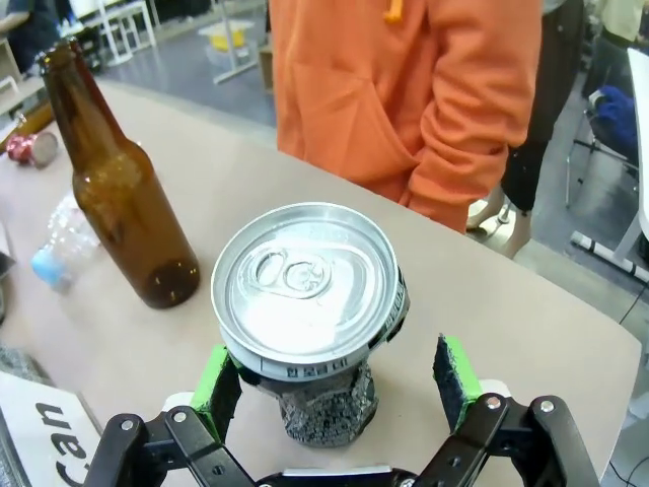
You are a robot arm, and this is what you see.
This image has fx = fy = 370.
Q: The surface at (x=49, y=156) is how far from the camera? In cm, please. Answer in a sentence.
A: The surface at (x=49, y=156) lies at roughly 44.3cm from the camera.
Q: From the surface at (x=366, y=239), how far is the surface at (x=152, y=37)? In cm, please. Answer in a sentence.
A: From the surface at (x=366, y=239) to the surface at (x=152, y=37) it is 552.0cm.
Q: depth of the surface at (x=152, y=37)
In cm, please. Answer in a sentence.
A: The depth of the surface at (x=152, y=37) is 408.4cm.
Q: What is the distance between the surface at (x=97, y=89) and the surface at (x=42, y=333), measured point to point? In cm, please. Answer in a sentence.
A: In the real scene, the surface at (x=97, y=89) and the surface at (x=42, y=333) are separated by 21.9cm, point to point.
Q: how far away is the surface at (x=284, y=299) from the camera in this shot
In cm, please. Answer in a sentence.
A: The distance from the camera to the surface at (x=284, y=299) is 10.4cm.
Q: What's the z-distance of the surface at (x=42, y=333) from the camera? In cm, please. Answer in a sentence.
A: In this image, the depth of the surface at (x=42, y=333) is roughly 24.6cm.
Q: What's the range from the camera to the surface at (x=97, y=89)? In cm, please. Answer in a sentence.
A: From the look of it, the surface at (x=97, y=89) is 15.9cm from the camera.
Q: Camera distance of the surface at (x=366, y=239)? In cm, please. Answer in a sentence.
A: Seen from the camera, the surface at (x=366, y=239) lies at a depth of 11.2cm.
